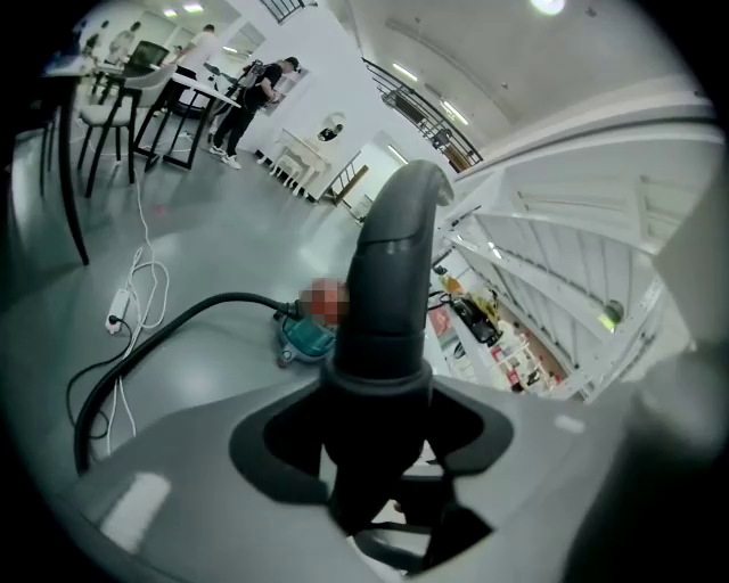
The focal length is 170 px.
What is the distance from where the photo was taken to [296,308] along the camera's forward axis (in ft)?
2.419

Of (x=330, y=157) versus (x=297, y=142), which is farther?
(x=330, y=157)

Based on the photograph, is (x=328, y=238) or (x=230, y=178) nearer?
(x=230, y=178)

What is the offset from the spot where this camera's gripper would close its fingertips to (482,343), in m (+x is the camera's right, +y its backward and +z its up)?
(0.654, -0.785, -0.261)

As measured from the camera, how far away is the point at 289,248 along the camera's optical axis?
1.501 metres

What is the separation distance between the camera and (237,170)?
1640 mm

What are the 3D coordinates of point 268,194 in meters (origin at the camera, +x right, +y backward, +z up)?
(-1.337, -1.866, 1.259)

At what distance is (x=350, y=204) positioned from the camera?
5.287 metres

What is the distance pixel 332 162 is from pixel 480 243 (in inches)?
197.63

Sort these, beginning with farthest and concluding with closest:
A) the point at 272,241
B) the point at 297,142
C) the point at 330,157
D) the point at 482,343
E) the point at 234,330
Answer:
the point at 330,157 > the point at 297,142 > the point at 272,241 > the point at 482,343 > the point at 234,330

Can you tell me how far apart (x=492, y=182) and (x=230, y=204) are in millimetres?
2943

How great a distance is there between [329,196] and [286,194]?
184.0 centimetres

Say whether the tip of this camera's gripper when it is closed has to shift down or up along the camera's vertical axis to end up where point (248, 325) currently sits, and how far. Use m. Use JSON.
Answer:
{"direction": "down", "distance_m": 0.128}

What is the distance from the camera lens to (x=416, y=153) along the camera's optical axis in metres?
3.900

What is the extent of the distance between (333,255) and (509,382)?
2072mm

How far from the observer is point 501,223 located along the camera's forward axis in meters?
1.351

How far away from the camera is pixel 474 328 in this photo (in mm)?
879

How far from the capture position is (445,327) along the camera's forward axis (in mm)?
2800

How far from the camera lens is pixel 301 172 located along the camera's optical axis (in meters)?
2.411

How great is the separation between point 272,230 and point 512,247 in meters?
2.487

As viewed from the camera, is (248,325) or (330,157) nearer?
(248,325)

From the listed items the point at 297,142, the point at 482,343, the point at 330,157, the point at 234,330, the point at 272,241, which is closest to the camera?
the point at 234,330

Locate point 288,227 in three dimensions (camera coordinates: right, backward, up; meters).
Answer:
(-0.916, -1.742, 0.709)

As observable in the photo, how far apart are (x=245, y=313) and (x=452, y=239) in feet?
6.356

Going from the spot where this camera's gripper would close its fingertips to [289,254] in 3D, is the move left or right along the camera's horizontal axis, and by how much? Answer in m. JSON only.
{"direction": "left", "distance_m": 0.743}

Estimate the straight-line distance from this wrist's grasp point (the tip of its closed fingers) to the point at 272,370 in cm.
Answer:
85.3

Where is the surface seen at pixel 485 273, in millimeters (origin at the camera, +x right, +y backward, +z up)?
(1182, -1575, 173)
